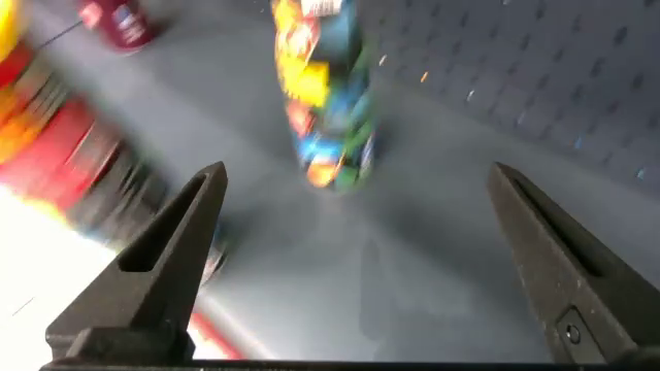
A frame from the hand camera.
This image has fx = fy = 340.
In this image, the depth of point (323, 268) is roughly 258 mm.
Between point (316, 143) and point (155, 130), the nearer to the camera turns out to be point (316, 143).
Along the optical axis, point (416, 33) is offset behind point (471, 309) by 62 mm.
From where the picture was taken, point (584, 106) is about 244 mm away.
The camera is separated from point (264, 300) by 250 mm.
